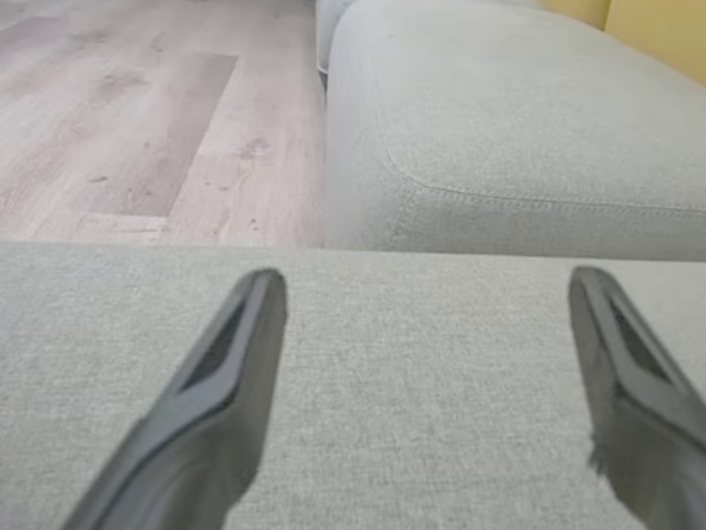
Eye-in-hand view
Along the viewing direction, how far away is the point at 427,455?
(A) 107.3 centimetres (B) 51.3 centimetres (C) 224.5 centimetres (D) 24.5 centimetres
D
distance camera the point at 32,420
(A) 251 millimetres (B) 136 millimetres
A
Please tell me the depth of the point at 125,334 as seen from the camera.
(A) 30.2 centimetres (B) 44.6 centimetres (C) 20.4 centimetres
A
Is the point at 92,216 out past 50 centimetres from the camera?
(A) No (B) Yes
B
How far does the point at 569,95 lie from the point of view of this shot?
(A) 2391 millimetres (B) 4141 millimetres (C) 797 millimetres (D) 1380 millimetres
C
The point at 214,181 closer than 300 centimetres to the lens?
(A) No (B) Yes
B
